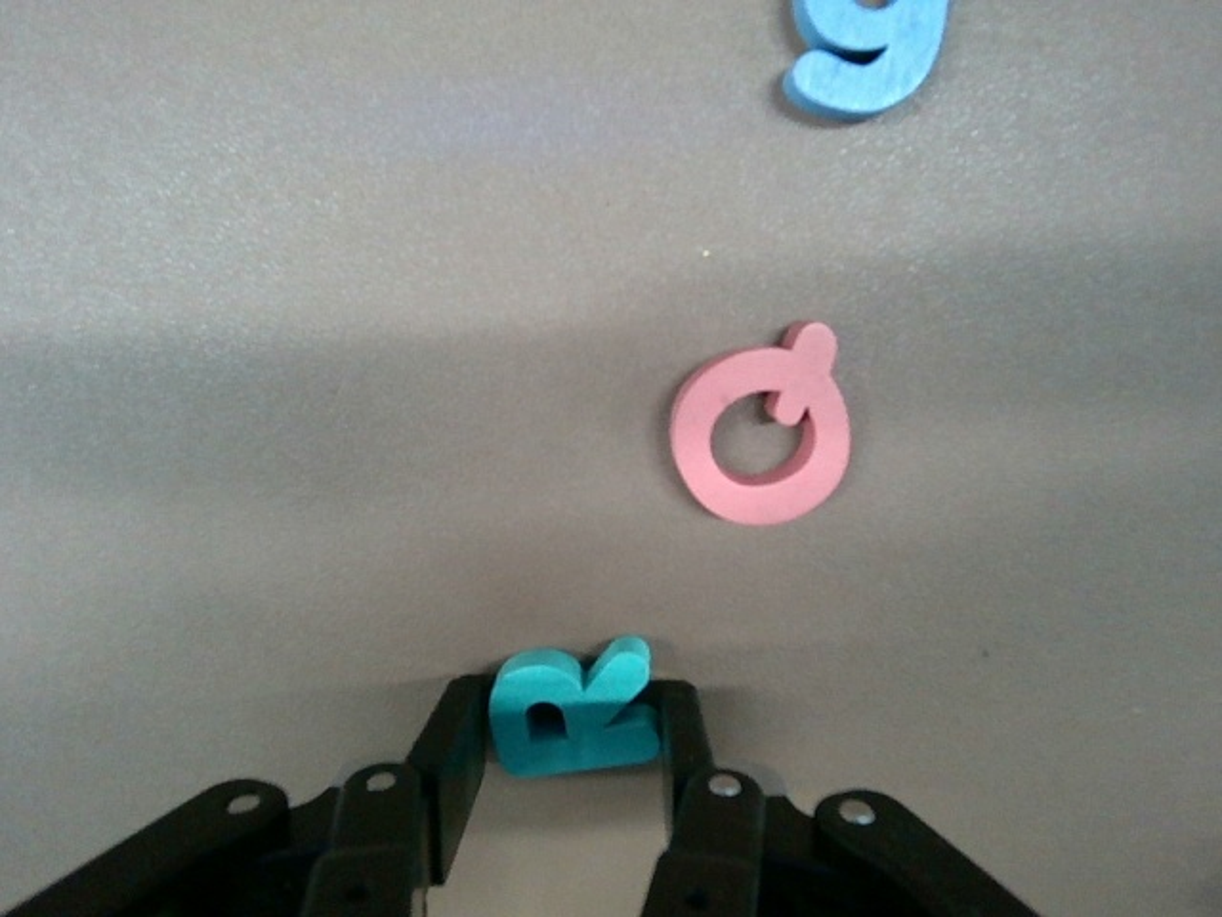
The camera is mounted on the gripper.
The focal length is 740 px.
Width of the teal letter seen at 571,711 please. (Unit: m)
0.029
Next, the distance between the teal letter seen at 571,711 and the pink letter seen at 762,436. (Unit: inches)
2.6
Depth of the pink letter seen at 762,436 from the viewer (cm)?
14.1
